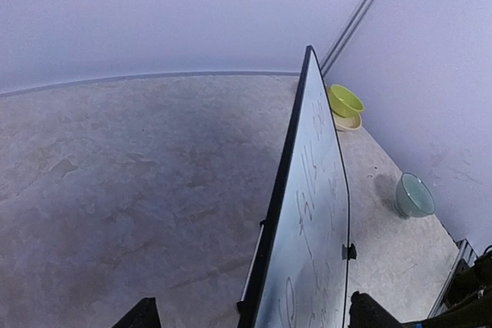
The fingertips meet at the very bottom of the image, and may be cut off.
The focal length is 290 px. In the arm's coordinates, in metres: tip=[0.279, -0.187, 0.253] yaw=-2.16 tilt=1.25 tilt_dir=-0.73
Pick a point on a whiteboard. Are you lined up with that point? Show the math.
Whiteboard: pixel (294, 309)
Going straight down, the gripper lands at: (240, 320)
Offset right in the image ≈ 0.047 m
Offset up in the image ≈ 0.018 m
Image right, in the arm's axes = (cos(yaw), sin(yaw)) = (cos(-2.16), sin(-2.16)) = (-0.556, -0.831)
Image up, in the arm's axes = (-sin(yaw), cos(yaw)) = (0.831, -0.556)
Move = offset right * image right + offset up * image up = 0.047 * (-0.556, -0.831) + 0.018 * (0.831, -0.556) = (-0.011, -0.049) m
Target = tip + move = (0.279, -0.187) + (-0.011, -0.049) = (0.268, -0.236) m
Distance to move = sqrt((-0.011)^2 + (-0.049)^2) = 0.050 m
Lined up (within 0.02 m)? 0.050 >= 0.02, so no
